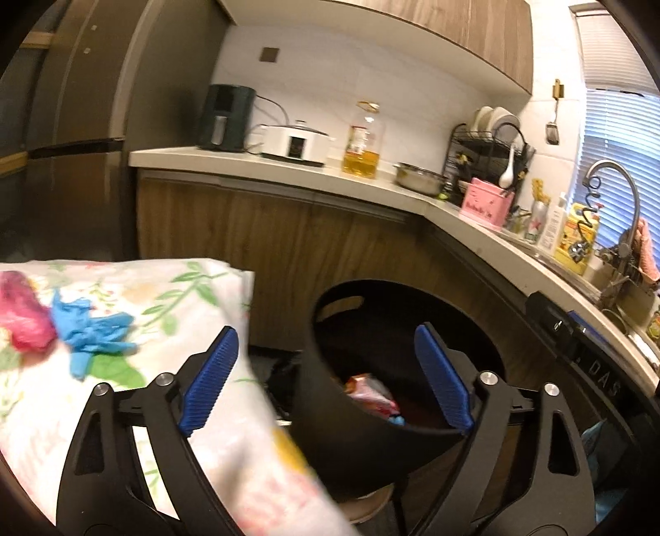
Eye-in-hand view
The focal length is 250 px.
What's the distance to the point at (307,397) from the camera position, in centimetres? 20.4
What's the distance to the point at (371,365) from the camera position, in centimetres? 37.3
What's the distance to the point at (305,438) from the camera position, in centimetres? 22.3
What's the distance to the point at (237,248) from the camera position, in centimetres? 76.6
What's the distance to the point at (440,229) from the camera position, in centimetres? 65.2
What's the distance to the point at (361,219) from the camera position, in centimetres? 75.7
